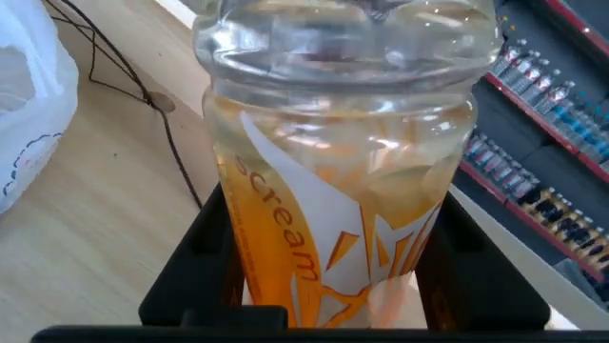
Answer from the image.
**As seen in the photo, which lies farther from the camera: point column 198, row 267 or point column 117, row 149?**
Point column 117, row 149

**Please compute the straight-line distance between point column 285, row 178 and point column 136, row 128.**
~0.421m

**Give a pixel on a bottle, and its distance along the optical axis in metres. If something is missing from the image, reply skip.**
column 347, row 181, 0.069m

